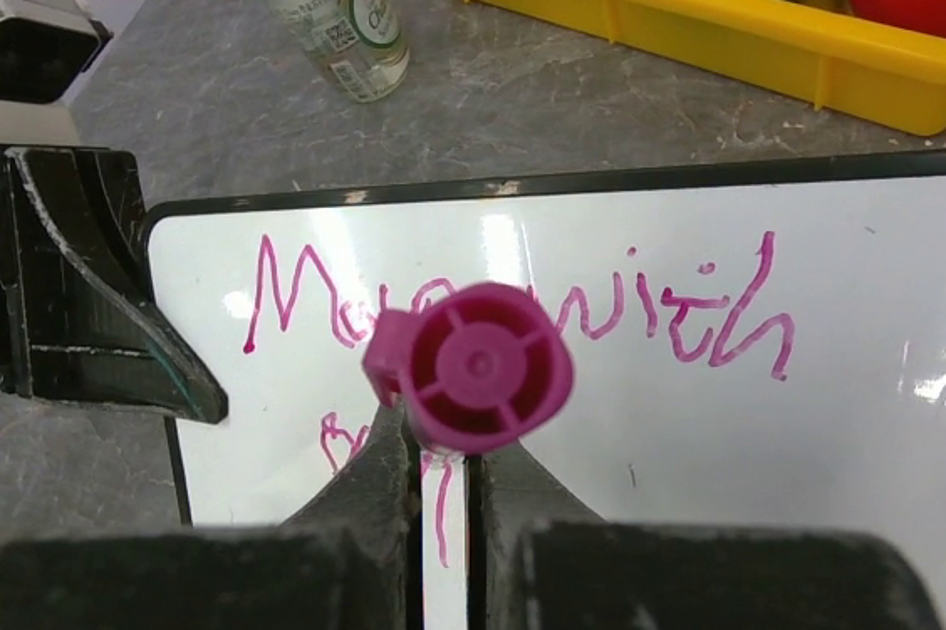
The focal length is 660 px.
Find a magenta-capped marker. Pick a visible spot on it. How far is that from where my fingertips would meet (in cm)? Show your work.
Where the fingertips would meet: at (446, 406), depth ~ 14.9 cm
Magenta-capped marker: at (480, 367), depth ~ 6.4 cm
Forward = object depth - fingertip depth = 6.4 - 14.9 = -8.5 cm
Right of the fingertips ~ 0.5 cm
Down from the fingertips ~ -1.4 cm
Total distance = sqrt(forward**2 + right**2 + down**2) = sqrt((-8.5)**2 + 0.5**2 + (-1.4)**2) = 8.6 cm
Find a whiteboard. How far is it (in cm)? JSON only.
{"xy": [779, 332], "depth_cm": 16.7}
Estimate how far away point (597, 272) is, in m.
0.19
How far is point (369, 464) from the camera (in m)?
0.10
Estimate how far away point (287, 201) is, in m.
0.23
